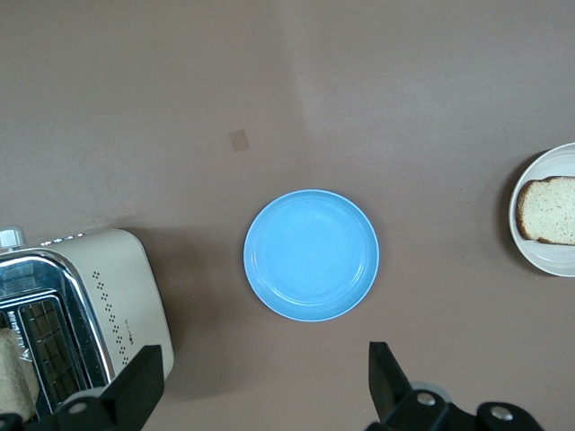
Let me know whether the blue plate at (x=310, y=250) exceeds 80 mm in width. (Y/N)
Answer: Y
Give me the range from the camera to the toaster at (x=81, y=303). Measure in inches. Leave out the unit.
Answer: 14.1
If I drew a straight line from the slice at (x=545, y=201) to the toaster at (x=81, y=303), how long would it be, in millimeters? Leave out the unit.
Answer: 620
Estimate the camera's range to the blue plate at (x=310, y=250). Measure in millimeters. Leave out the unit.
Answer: 525
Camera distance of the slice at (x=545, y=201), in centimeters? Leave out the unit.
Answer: 50.6
